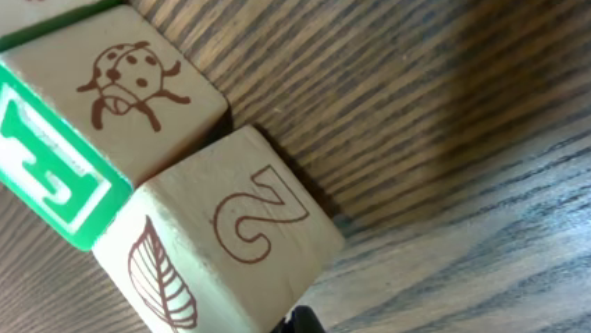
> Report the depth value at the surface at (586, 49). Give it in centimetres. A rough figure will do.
6 centimetres
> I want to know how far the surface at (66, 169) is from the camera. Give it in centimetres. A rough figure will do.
8 centimetres
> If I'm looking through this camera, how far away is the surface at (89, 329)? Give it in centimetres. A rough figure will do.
19 centimetres
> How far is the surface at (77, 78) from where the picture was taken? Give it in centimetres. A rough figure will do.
8 centimetres
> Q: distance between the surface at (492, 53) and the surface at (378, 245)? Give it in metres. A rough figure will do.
0.05 metres
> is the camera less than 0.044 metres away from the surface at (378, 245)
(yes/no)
No
